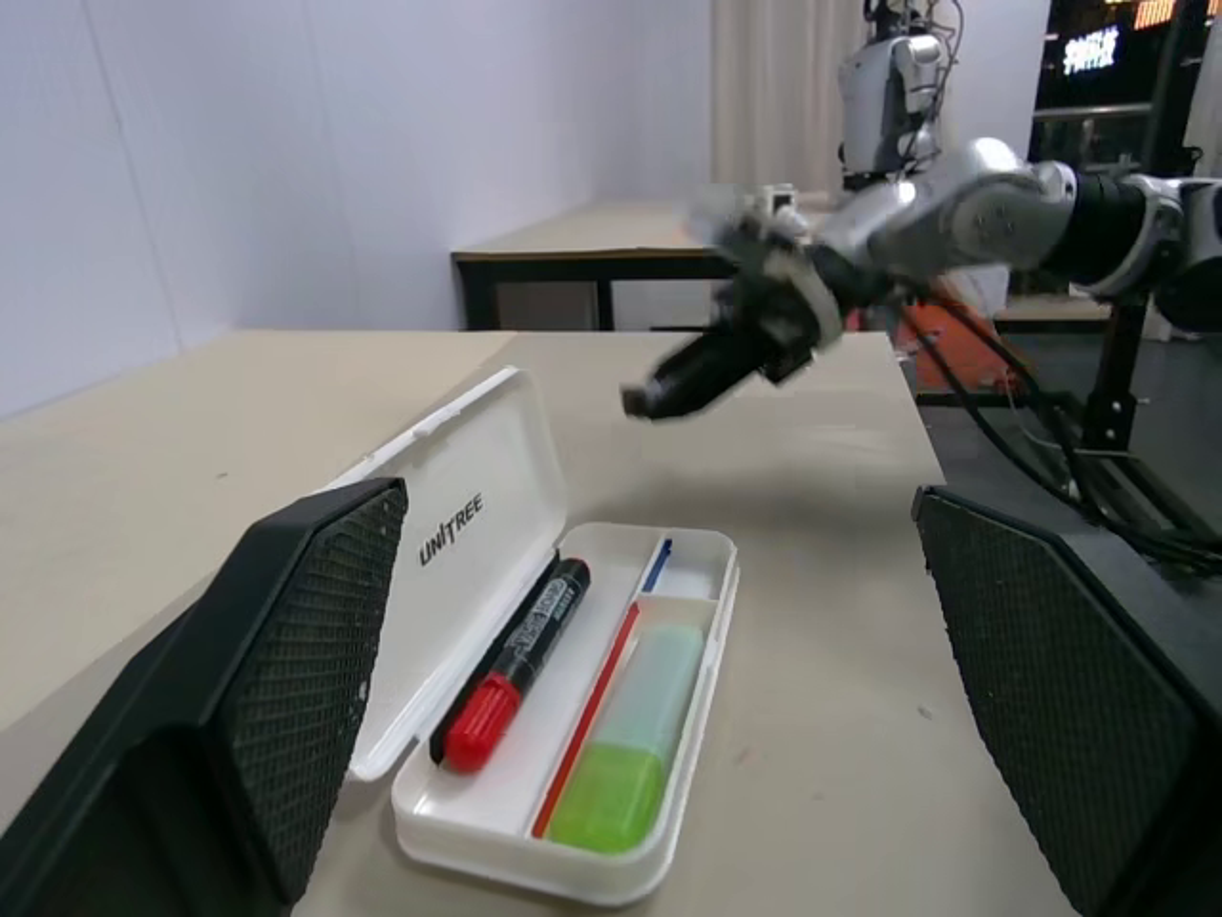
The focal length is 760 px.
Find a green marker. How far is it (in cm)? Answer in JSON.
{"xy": [617, 784], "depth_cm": 23.5}
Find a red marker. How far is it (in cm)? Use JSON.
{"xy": [489, 711], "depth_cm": 26.2}
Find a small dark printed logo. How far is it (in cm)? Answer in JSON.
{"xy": [461, 520], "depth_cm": 30.5}
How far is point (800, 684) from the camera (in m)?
0.293
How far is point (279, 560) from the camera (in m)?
0.071
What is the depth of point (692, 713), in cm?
26.0
